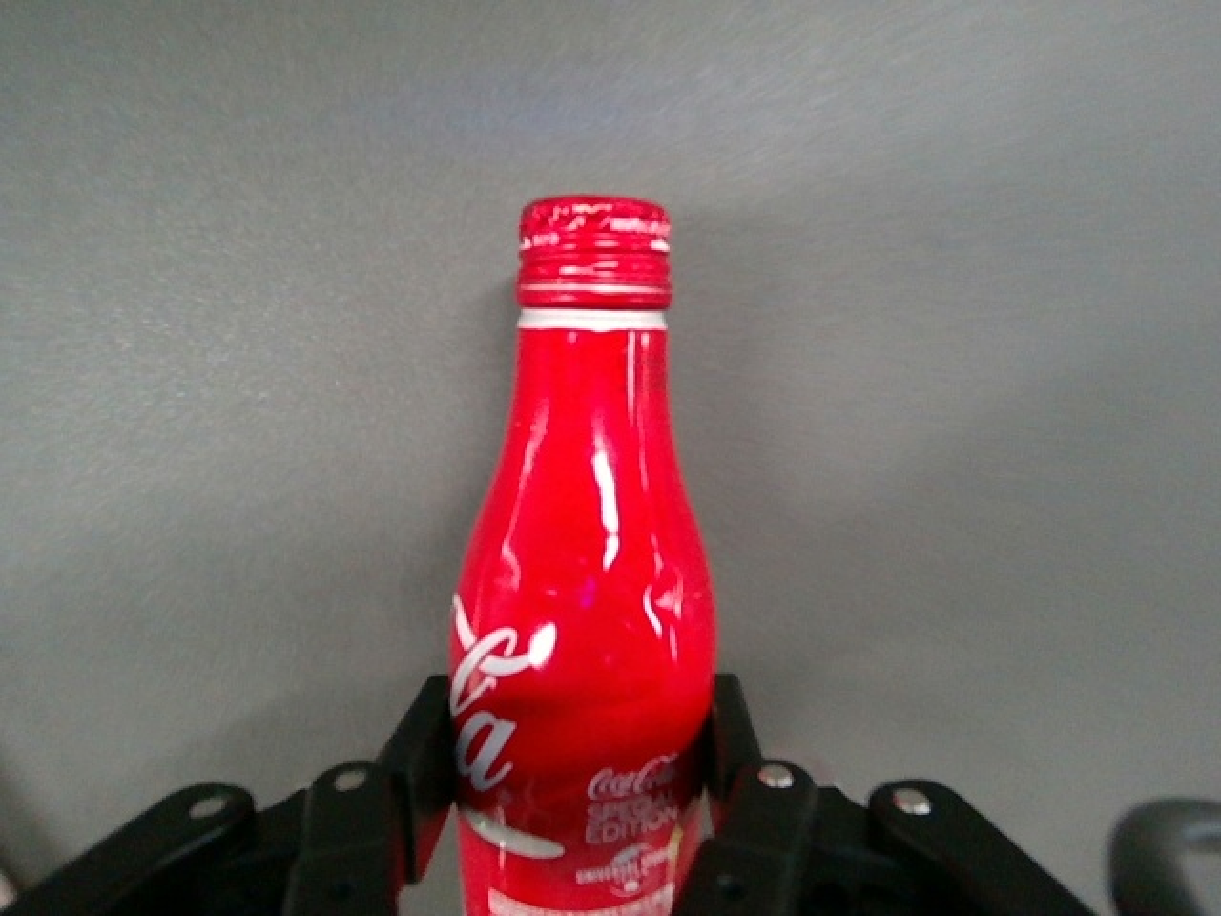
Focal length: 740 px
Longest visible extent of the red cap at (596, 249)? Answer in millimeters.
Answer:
about 26 millimeters
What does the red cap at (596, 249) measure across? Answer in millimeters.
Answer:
about 18 millimeters
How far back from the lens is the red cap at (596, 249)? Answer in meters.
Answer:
about 0.121 meters
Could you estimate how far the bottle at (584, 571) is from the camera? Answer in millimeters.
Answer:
about 123 millimeters
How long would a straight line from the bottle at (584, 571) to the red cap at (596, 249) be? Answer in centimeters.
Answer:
about 5.3 centimeters
